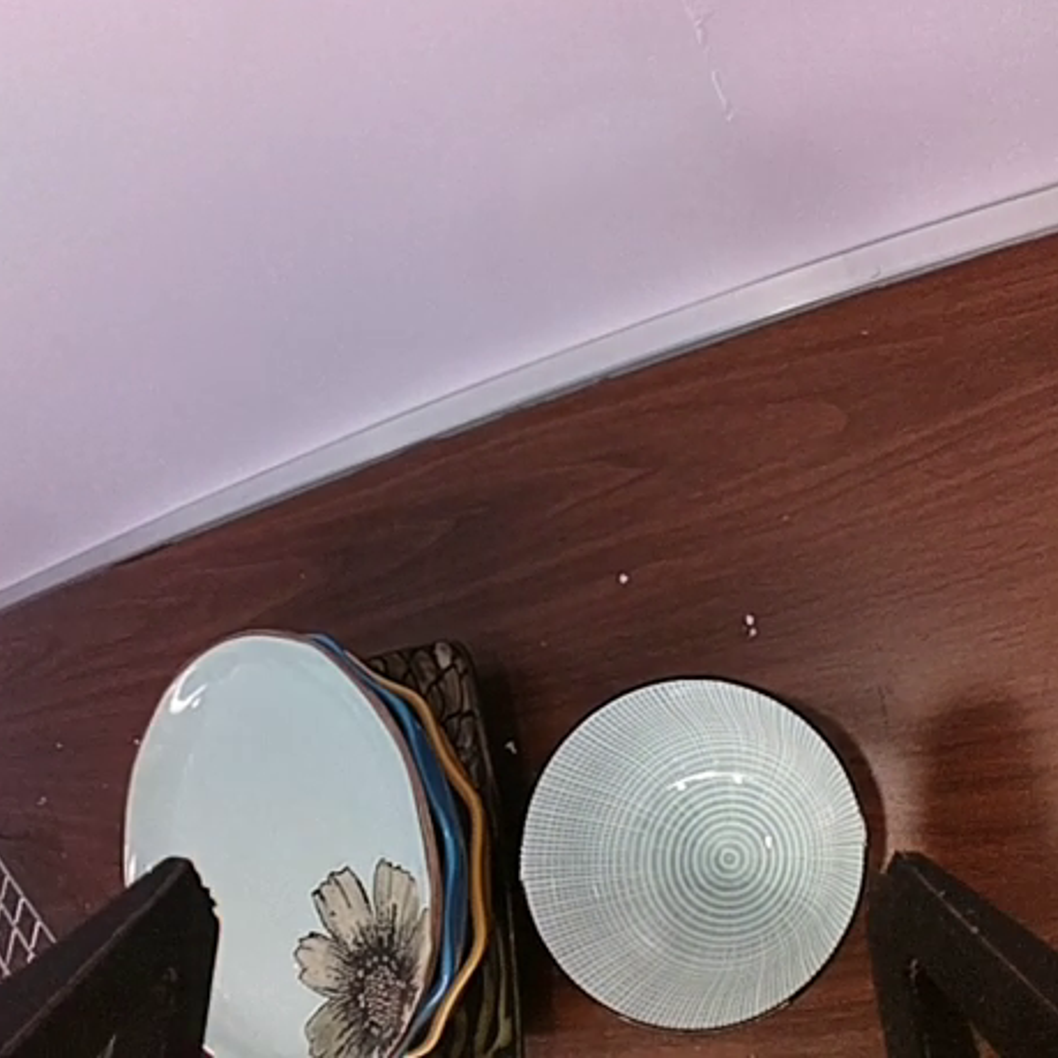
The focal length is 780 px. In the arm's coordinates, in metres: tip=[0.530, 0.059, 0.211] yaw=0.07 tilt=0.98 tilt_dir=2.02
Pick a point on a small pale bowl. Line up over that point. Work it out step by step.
Small pale bowl: pixel (697, 854)
Spot straight below the gripper: (789, 871)
Offset right in the picture ≈ -0.032 m
Offset up in the picture ≈ 0.008 m
Picture right, in the arm's axes = (cos(yaw), sin(yaw)) = (cos(0.07), sin(0.07)) = (0.998, 0.070)
Picture up, in the arm's axes = (-sin(yaw), cos(yaw)) = (-0.070, 0.998)
Move = offset right × picture right + offset up × picture up = -0.032 × (0.998, 0.070) + 0.008 × (-0.070, 0.998) = (-0.032, 0.006) m
New position = tip + move = (0.530, 0.059) + (-0.032, 0.006) = (0.498, 0.065) m
Distance to move = √((-0.032)² + 0.006²) = 0.033 m
Lined up before the move (within 0.02 m)? 0.033 ≥ 0.02, so no
